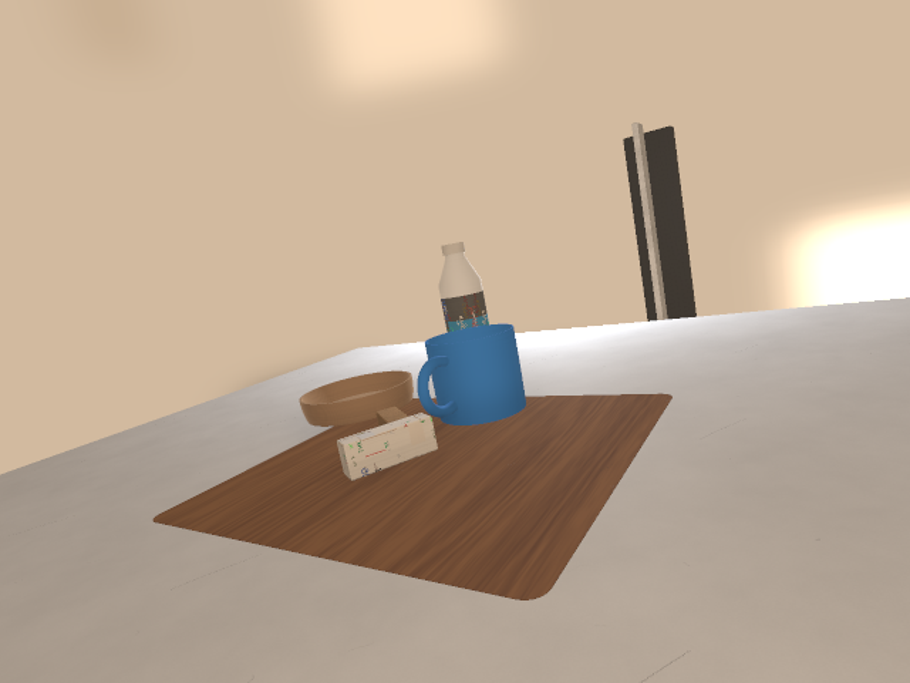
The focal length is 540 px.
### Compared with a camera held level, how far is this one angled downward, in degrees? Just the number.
9

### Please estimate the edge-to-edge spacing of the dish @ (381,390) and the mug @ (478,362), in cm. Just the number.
6.3

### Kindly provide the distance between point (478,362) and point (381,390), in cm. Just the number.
24.1

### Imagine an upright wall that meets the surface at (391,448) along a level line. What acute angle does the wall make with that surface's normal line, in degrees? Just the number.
90

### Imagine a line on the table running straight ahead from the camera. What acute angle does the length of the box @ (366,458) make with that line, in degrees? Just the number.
63

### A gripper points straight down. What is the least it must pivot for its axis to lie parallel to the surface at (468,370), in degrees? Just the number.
0

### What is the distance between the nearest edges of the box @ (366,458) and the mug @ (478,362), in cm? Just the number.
0.8

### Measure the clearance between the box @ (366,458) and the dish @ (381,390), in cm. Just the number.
12.8

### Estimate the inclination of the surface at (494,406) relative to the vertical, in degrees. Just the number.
1

